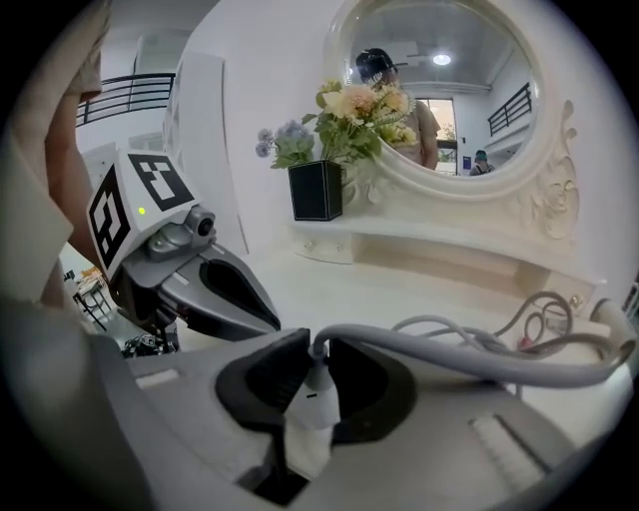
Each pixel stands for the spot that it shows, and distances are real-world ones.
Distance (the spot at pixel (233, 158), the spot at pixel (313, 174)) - 73.6 cm
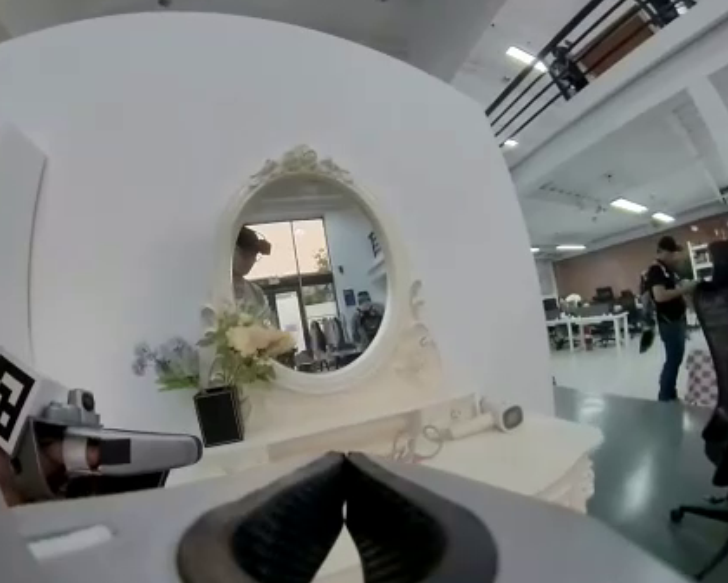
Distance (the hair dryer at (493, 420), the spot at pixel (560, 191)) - 426.0 cm
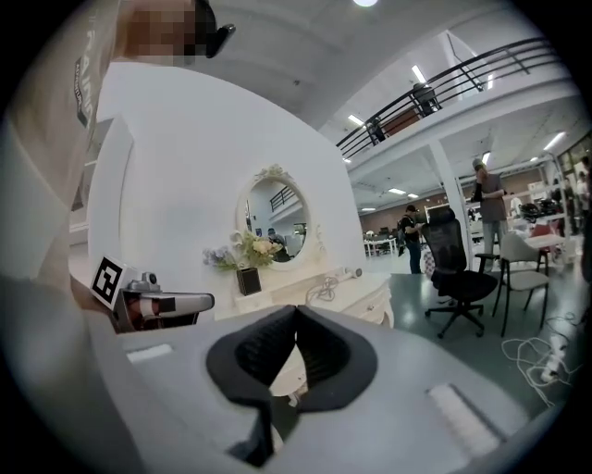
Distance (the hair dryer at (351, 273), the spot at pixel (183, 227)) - 107.7 cm
